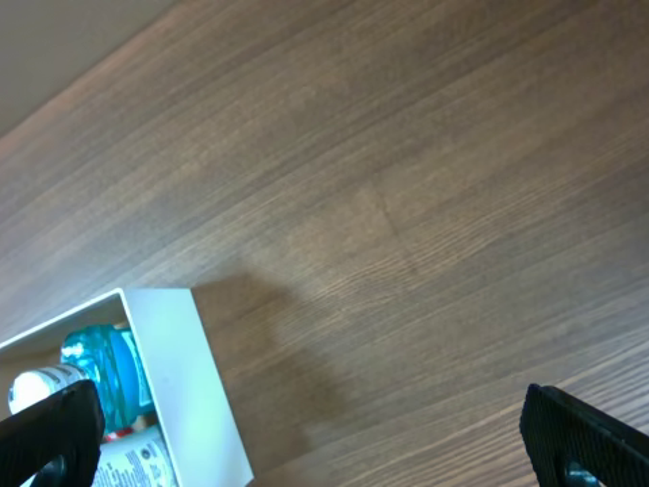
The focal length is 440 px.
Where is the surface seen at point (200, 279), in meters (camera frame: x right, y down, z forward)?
(-0.121, 0.035, 0.430)

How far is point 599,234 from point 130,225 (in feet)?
1.434

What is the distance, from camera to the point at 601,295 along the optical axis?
1.134ft

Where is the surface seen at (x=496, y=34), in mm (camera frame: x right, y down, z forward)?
(153, -186, 388)

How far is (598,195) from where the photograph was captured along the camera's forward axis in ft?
1.162

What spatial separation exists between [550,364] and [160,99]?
1.477 ft

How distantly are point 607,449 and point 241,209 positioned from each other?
0.386m

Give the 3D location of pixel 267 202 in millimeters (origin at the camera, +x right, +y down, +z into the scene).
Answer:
(-55, -40, 422)

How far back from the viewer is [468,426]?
1.175 feet

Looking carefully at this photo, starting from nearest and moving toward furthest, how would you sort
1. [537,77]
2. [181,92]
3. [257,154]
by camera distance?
1. [537,77]
2. [257,154]
3. [181,92]

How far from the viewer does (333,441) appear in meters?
0.383

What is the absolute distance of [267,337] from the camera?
0.408 metres

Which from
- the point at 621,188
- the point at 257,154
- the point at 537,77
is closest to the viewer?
the point at 621,188

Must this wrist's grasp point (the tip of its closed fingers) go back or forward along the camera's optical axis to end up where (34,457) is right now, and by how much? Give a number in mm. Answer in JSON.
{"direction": "back", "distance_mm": 23}

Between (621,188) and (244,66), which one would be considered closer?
(621,188)

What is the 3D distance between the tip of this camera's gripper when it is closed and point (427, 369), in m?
0.298

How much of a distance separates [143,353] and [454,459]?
0.855 ft

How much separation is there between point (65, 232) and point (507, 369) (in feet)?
1.519

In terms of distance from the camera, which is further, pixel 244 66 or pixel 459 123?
pixel 244 66

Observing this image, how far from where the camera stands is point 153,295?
366 millimetres

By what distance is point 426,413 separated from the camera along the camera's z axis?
0.367m

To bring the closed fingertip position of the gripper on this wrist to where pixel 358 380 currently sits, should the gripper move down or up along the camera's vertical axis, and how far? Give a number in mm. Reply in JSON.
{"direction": "down", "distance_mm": 85}

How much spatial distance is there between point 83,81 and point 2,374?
12.54 inches

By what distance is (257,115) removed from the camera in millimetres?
435

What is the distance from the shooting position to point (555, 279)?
355 millimetres

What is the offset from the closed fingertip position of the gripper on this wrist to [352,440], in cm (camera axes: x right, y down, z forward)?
(2.4, 13.6, 28.4)

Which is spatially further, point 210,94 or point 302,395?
point 210,94
